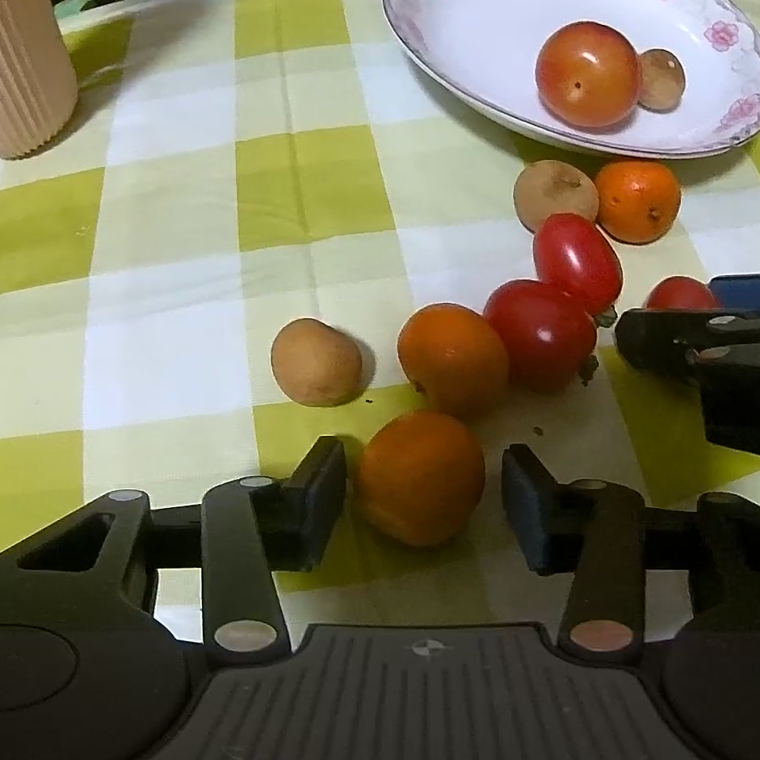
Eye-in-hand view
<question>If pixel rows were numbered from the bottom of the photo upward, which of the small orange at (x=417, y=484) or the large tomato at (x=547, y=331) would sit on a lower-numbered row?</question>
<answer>The small orange.</answer>
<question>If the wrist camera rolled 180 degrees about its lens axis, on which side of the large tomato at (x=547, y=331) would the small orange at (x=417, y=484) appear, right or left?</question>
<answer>Right.</answer>
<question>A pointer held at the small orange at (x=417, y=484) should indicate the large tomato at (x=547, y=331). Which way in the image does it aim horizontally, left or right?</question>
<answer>Right.</answer>
